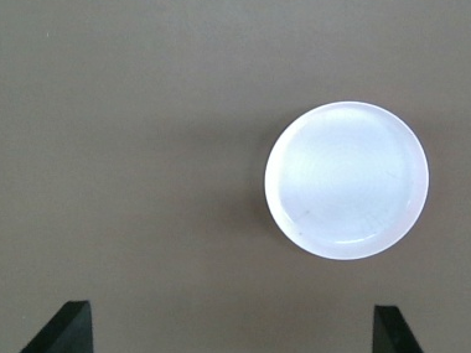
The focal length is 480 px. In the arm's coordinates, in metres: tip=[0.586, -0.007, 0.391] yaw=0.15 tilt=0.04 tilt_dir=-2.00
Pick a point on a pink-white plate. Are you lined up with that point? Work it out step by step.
Pink-white plate: at (346, 180)
Where the gripper would land: (262, 142)
Error right in the image ≈ 0.096 m
Error up in the image ≈ -0.045 m
Image right, in the arm's axes = (cos(yaw), sin(yaw)) = (cos(0.15), sin(0.15)) = (0.989, 0.149)
Image up, in the arm's axes = (-sin(yaw), cos(yaw)) = (-0.149, 0.989)
Move = error right × image right + error up × image up = 0.096 × (0.989, 0.149) + (-0.045) × (-0.149, 0.989) = (0.102, -0.030) m
Target = tip + move = (0.586, -0.007) + (0.102, -0.030) = (0.688, -0.037) m
Length of the move = √(0.102² + (-0.030)²) = 0.106 m
Lined up (within 0.02 m)? 0.106 ≥ 0.02, so no
